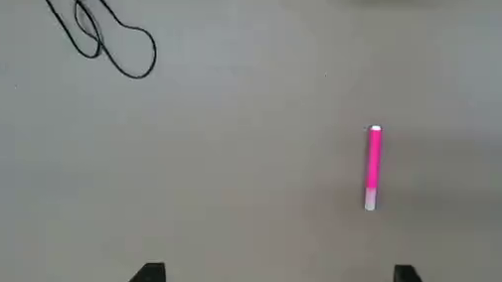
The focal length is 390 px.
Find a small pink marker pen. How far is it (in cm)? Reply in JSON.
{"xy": [375, 130], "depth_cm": 58.3}
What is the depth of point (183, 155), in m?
0.61
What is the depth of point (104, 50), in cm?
59.4
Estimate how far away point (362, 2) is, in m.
0.57
